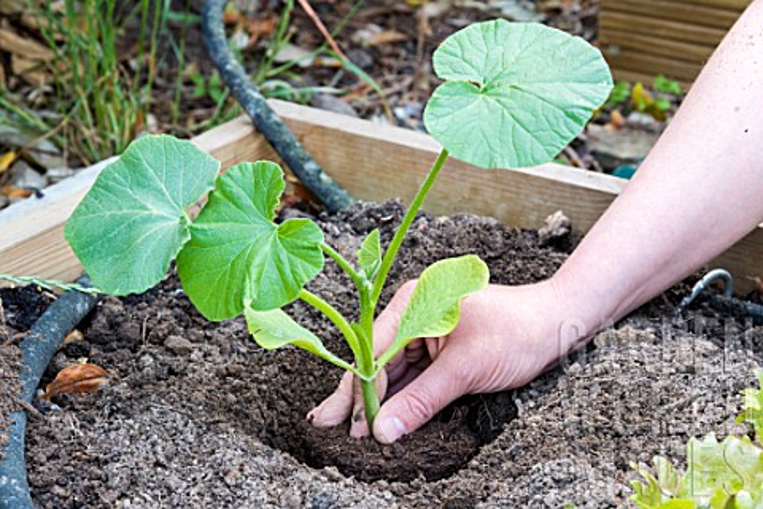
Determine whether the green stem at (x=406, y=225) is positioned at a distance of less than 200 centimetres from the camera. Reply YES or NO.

YES

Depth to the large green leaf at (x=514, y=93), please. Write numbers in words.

ninety-one centimetres

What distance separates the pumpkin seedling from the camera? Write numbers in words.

ninety centimetres

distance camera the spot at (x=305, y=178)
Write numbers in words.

one hundred thirty centimetres

